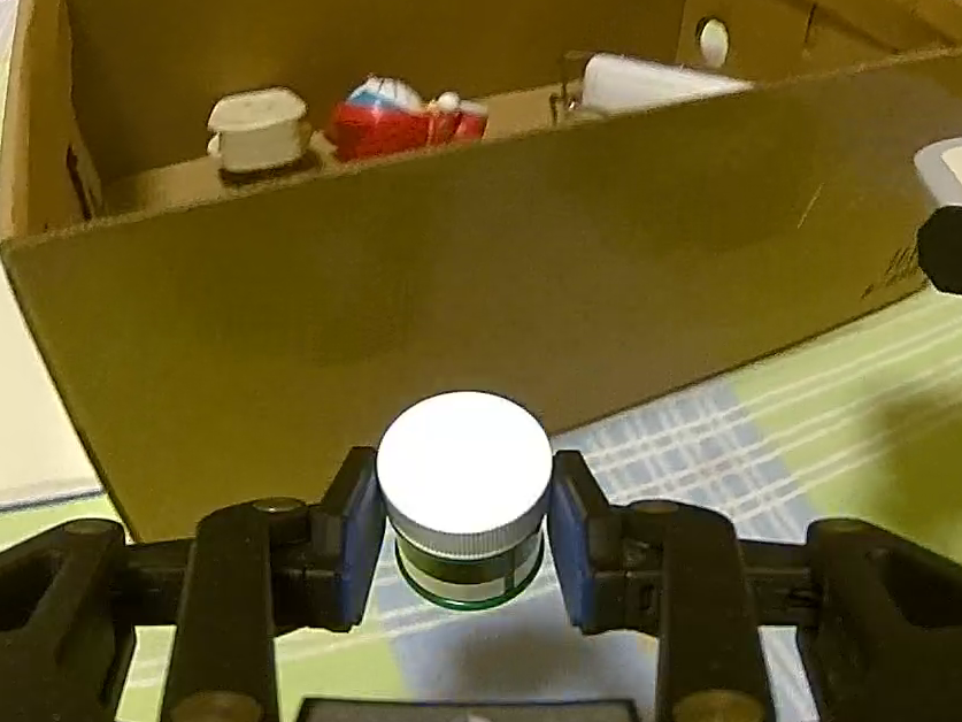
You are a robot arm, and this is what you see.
1. If the camera can't move and both are equally far away, which of the white lid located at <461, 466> or the cardboard box located at <582, 269> would need a more wide-angle setting to fill the picture?
[a] the cardboard box
[b] the white lid
a
2. If a short strip of tape had to go all the way around its width, which is it less likely to reach around, the white lid or the cardboard box located at <582, 269>?
[a] the cardboard box
[b] the white lid
a
